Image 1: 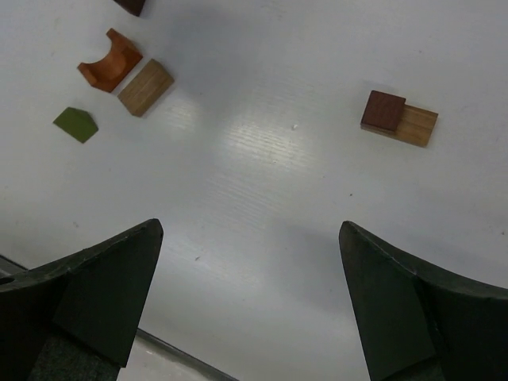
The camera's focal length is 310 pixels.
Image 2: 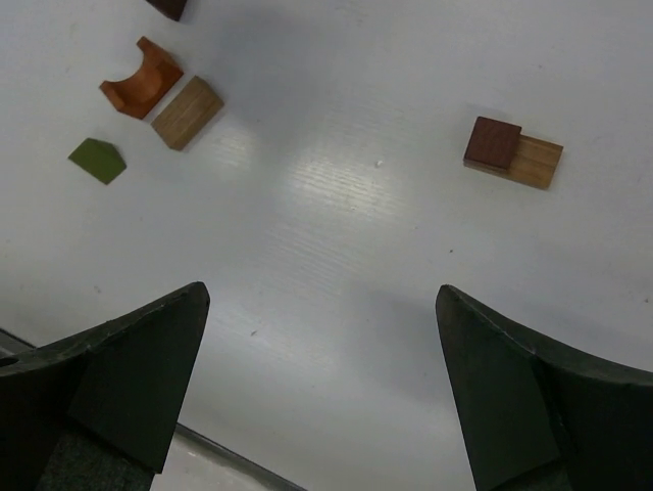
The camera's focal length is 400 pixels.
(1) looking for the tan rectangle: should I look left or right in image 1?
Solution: left
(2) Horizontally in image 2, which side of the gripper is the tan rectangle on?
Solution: left
